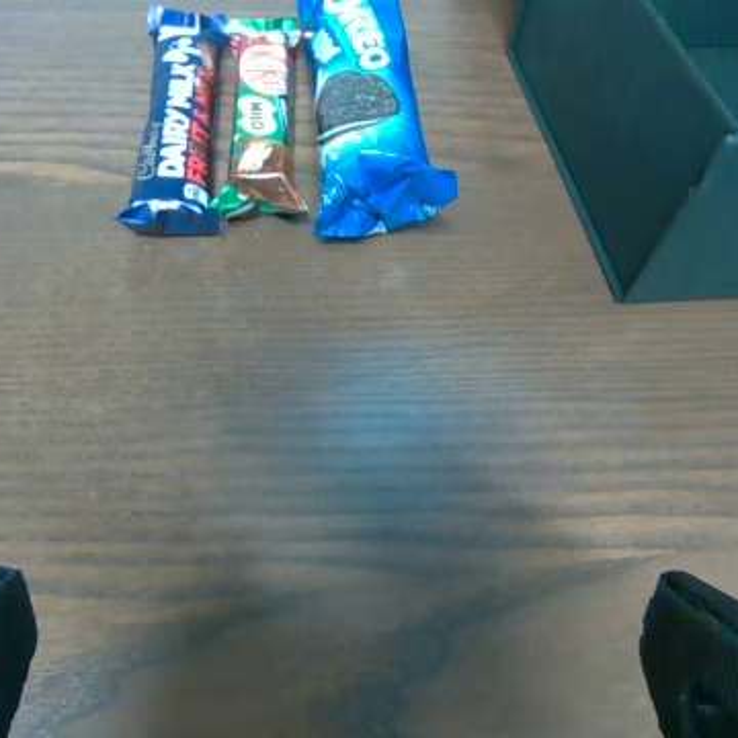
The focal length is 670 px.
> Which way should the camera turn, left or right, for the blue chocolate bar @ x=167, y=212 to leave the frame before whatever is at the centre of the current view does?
right
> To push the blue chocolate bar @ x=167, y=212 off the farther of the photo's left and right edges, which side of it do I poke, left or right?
left
